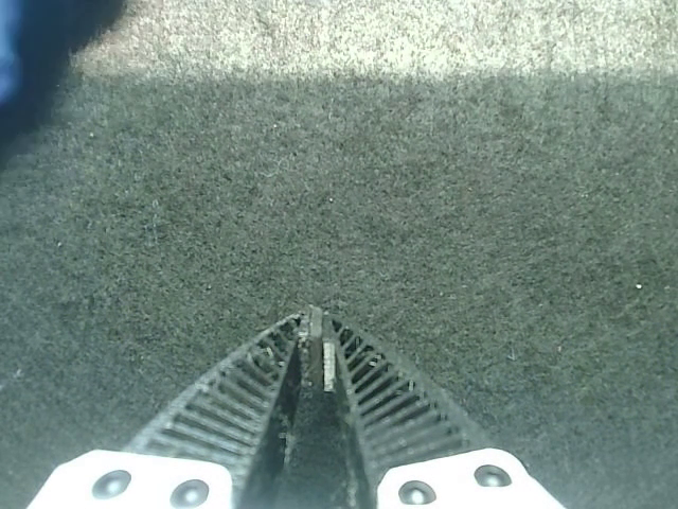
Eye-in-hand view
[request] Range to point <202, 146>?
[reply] 16.1 cm
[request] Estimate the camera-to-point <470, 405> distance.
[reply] 14.4 cm
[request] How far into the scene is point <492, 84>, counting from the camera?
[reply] 15.5 cm
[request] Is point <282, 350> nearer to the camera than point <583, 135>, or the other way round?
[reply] point <282, 350>
